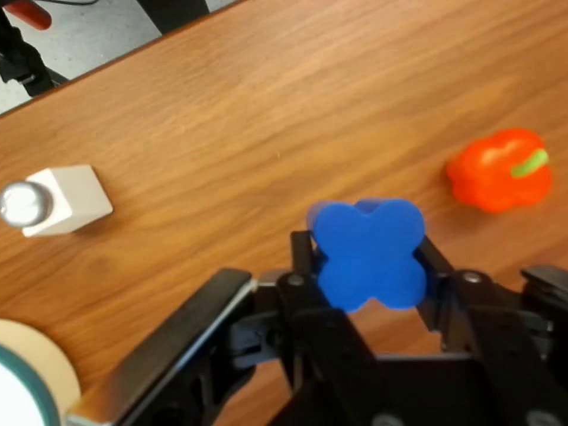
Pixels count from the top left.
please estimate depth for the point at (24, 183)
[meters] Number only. 0.219
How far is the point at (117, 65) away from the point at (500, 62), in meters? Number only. 0.254
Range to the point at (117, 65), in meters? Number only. 0.287
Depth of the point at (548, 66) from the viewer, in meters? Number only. 0.290
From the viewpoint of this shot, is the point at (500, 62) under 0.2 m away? No.
